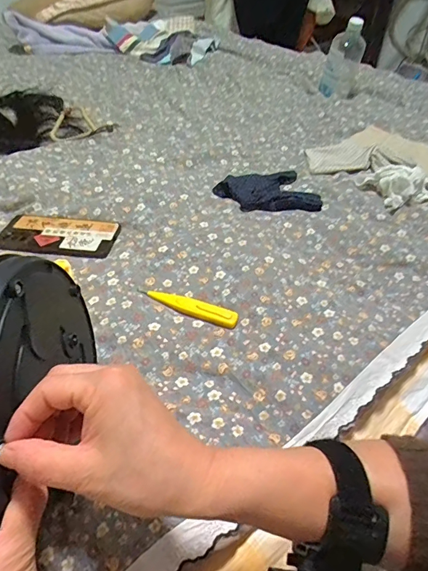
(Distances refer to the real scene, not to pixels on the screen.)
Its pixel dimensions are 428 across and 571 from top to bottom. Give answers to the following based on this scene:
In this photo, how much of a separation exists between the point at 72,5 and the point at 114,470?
150.9 cm

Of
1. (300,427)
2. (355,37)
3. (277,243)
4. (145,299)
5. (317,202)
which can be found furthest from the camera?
(355,37)

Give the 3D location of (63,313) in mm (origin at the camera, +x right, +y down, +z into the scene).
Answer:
(-132, 24, 356)

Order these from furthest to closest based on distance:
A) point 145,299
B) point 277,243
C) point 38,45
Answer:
1. point 38,45
2. point 277,243
3. point 145,299

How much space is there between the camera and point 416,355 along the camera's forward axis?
485 millimetres

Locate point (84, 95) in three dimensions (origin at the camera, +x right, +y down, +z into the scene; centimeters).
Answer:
(-30.5, -44.7, 94.8)

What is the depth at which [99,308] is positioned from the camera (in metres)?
0.479

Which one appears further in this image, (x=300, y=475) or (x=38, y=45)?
(x=38, y=45)

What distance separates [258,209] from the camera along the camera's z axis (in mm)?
629

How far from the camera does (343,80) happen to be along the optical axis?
931 millimetres

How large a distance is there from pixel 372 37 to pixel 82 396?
2407 millimetres

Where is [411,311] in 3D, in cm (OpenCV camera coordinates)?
(25.3, 3.3, 52.0)

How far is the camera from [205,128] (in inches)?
32.38

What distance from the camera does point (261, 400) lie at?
0.416 metres

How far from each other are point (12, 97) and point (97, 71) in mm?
295

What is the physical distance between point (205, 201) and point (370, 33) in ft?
6.469

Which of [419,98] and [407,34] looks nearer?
[419,98]

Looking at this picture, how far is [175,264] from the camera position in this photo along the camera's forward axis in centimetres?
52.6

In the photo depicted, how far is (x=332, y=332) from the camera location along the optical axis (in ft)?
1.548

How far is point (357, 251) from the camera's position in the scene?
576 millimetres

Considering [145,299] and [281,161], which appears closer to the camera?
[145,299]

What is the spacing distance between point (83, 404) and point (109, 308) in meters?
0.248

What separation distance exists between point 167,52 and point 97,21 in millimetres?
356
